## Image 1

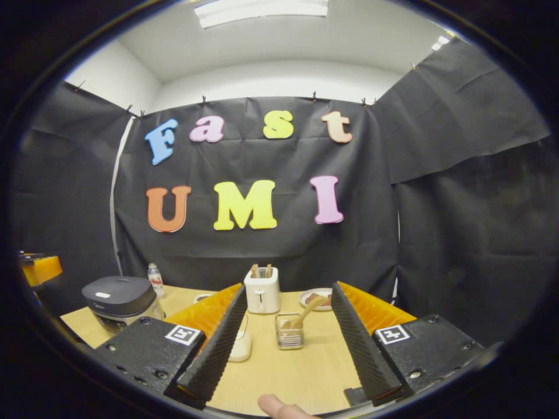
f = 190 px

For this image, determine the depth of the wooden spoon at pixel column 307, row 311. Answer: around 39.9 cm
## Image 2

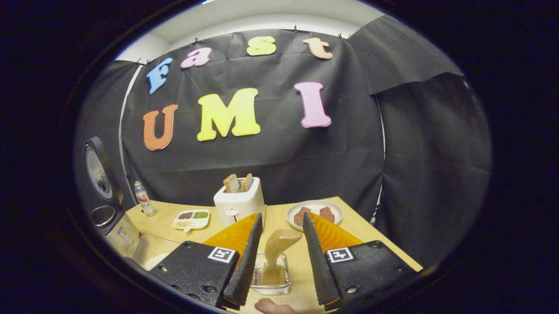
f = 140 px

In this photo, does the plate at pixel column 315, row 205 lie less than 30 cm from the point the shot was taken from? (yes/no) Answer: no
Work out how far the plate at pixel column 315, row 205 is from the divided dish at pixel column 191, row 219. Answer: around 51.1 cm
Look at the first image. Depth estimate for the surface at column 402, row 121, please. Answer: around 83.3 cm
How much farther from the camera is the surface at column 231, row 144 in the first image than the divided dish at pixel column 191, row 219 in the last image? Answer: 63.6 cm
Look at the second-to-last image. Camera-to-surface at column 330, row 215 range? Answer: around 100.2 cm
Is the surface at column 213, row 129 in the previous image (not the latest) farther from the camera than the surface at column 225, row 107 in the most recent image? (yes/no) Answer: yes
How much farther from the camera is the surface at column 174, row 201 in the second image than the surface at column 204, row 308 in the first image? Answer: 55.4 cm
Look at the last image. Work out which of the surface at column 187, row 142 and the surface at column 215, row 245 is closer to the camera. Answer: the surface at column 215, row 245
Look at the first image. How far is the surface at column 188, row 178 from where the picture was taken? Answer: around 102.7 cm
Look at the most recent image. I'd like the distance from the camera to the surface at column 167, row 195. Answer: around 64.3 cm
